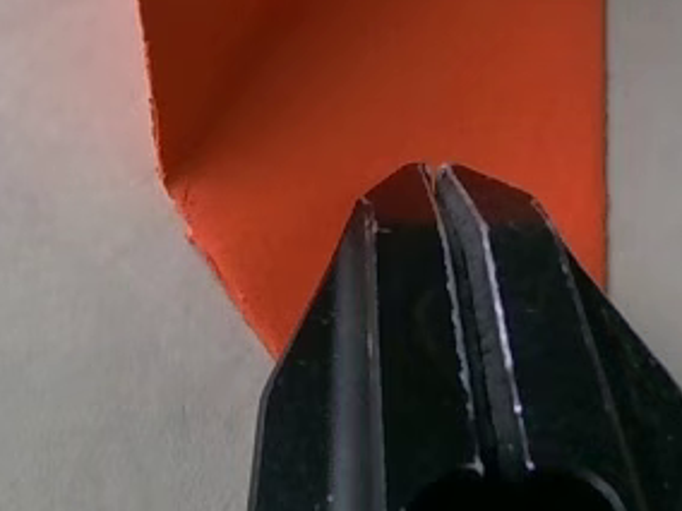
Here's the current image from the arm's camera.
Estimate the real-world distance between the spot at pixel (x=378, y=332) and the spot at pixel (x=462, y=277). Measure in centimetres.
1 cm
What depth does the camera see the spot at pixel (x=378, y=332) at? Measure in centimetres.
7 cm
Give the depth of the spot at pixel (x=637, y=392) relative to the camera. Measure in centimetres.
7 cm
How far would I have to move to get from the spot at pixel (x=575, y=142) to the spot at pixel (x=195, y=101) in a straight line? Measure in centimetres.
5 cm
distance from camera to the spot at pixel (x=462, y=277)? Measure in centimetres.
7 cm
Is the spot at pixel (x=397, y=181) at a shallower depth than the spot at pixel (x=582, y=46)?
Yes
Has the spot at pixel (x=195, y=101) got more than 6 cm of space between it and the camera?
Yes
